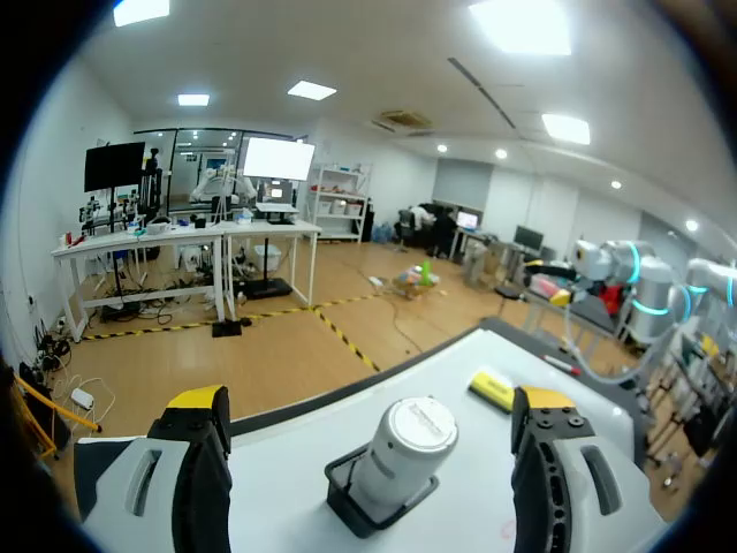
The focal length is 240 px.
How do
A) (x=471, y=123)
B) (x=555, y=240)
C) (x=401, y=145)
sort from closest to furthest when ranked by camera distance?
(x=471, y=123), (x=555, y=240), (x=401, y=145)

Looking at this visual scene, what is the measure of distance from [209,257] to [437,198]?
502.1 cm

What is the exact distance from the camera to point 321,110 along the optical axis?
138.64 inches

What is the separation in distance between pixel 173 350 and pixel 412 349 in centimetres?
181.1

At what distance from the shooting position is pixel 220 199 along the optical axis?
2.183 m

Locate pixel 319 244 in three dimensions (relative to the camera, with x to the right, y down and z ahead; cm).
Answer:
(-99.6, -73.0, 435.8)

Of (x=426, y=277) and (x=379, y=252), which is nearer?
(x=426, y=277)

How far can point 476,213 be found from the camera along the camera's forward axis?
4845mm

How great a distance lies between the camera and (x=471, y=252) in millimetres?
3669

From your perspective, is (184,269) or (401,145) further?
(401,145)

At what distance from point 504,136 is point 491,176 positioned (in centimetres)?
148.3

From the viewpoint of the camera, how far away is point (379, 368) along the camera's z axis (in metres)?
1.609

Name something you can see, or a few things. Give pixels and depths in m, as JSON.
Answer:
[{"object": "probe", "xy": [405, 442], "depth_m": 0.110}]

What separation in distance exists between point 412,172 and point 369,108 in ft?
7.360

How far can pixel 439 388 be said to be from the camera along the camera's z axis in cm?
42.5

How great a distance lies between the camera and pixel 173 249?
2.287 metres

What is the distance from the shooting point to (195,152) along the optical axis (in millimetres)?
3574

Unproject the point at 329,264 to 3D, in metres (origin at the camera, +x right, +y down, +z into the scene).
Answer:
(-0.628, -0.289, 3.440)
